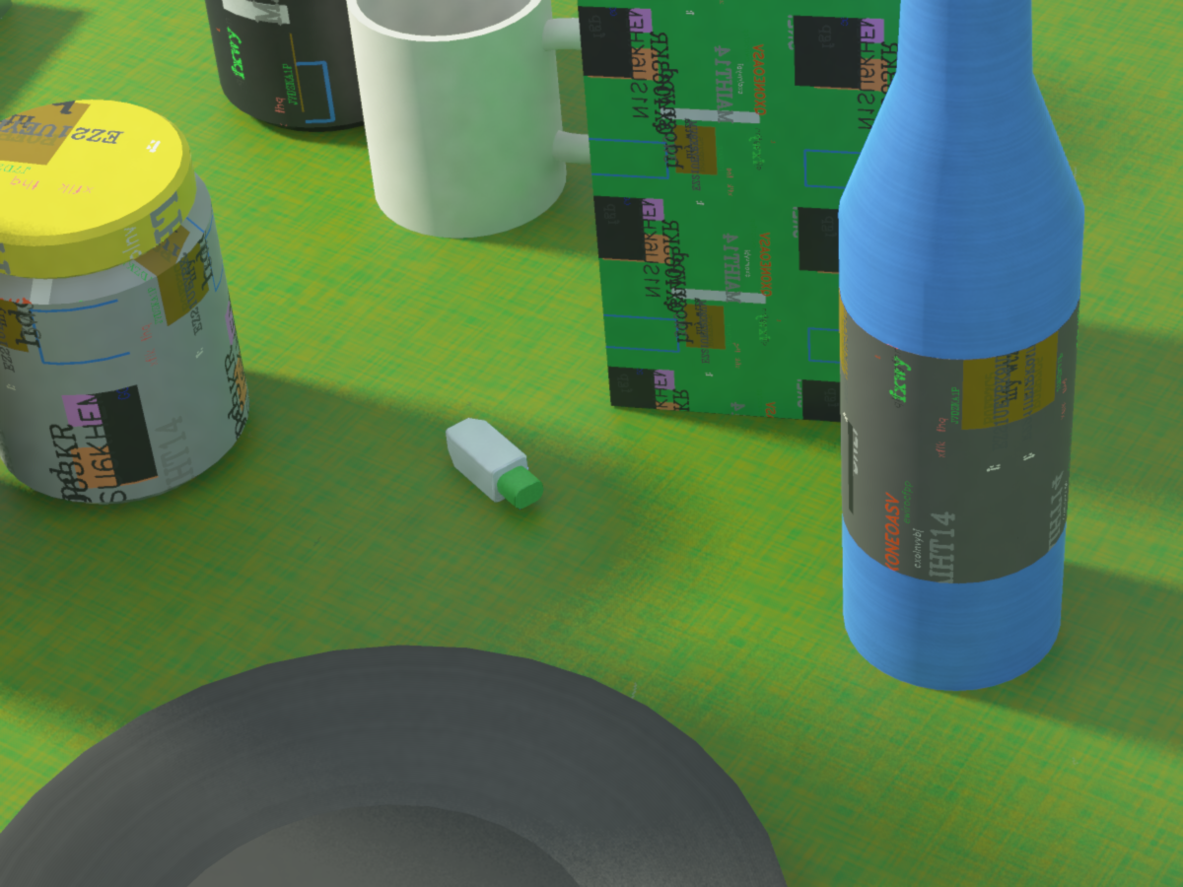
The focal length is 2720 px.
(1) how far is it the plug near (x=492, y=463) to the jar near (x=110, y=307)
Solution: Going straight from the plug near (x=492, y=463) to the jar near (x=110, y=307) covers 12.0 cm.
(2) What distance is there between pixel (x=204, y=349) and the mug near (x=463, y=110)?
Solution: Taking depth into account, pixel (x=204, y=349) and the mug near (x=463, y=110) are 13.4 cm apart.
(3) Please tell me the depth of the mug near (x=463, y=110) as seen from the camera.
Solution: The distance from the camera to the mug near (x=463, y=110) is 87.8 cm.
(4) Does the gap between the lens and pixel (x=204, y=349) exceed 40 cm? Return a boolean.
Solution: true
